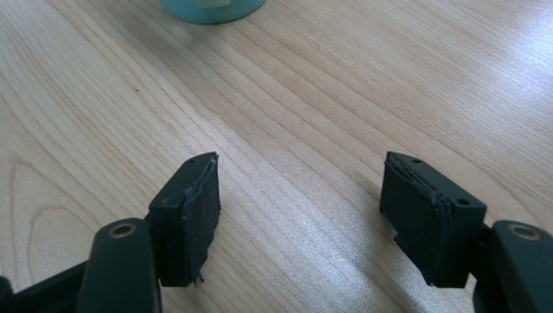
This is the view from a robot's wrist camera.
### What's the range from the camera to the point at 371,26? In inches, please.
About 6.4 in from the camera.

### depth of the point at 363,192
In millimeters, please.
Roughly 111 mm.

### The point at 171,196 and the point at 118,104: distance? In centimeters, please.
Somewhere around 9.1 cm.

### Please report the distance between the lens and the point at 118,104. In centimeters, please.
Depth: 13.4 cm.

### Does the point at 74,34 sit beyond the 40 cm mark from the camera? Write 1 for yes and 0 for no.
0

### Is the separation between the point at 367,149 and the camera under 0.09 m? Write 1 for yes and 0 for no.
0

